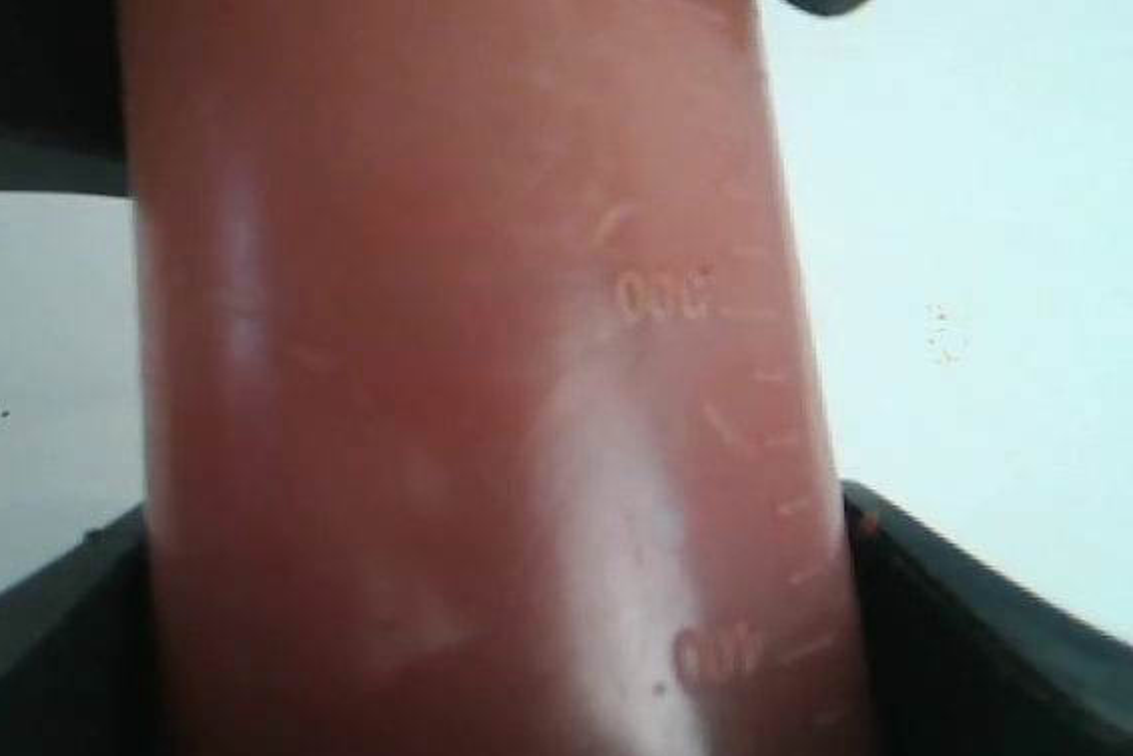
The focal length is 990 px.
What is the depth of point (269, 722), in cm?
6.4
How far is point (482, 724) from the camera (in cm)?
6.3
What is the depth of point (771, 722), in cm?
6.4
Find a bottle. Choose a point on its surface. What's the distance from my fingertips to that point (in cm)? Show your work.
Where the fingertips would meet: at (502, 586), depth ≈ 12.0 cm
Bottle: at (470, 371), depth ≈ 7.6 cm
Ahead = object depth - fingertip depth = 7.6 - 12.0 = -4.4 cm
Right of the fingertips ≈ -0.3 cm
Down from the fingertips ≈ -2.9 cm
Straight-line distance = √(ahead² + right² + down²) = √((-4.4)² + (-0.3)² + (-2.9)²) = 5.3 cm
